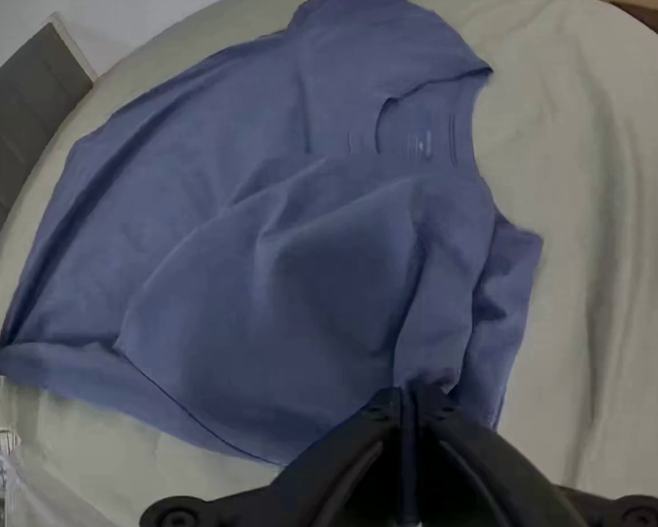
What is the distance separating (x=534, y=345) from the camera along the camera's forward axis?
12.7 cm

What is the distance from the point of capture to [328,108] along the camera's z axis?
0.260 meters

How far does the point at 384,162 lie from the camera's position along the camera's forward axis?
211mm

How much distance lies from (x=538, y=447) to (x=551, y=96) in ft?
0.821

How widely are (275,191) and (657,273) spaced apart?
0.249 metres

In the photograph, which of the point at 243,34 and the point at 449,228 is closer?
the point at 449,228

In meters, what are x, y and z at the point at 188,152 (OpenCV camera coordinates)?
(-0.149, -0.110, 0.308)

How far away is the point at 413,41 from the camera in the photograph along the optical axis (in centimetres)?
27.0

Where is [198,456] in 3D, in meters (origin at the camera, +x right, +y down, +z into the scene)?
(-0.092, 0.123, 0.181)

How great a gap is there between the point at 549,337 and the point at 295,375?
0.133 metres

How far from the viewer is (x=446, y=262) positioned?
160 millimetres

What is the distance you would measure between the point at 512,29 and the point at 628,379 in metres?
0.359

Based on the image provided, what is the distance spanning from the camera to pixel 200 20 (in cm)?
69.5

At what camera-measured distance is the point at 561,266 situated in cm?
13.7

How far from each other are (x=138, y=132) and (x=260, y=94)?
0.187 metres

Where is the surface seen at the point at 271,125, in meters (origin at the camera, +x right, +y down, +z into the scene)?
(-0.057, -0.122, 0.276)

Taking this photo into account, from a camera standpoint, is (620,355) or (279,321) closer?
(620,355)

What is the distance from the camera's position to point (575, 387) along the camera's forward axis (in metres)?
0.110

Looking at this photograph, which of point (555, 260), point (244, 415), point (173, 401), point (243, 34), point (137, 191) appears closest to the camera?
point (555, 260)

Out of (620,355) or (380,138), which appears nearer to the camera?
(620,355)

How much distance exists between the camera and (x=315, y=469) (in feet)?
0.217

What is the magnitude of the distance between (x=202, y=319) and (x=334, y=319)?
0.094 m

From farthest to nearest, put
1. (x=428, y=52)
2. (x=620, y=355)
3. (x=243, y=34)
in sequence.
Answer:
(x=243, y=34) > (x=428, y=52) > (x=620, y=355)
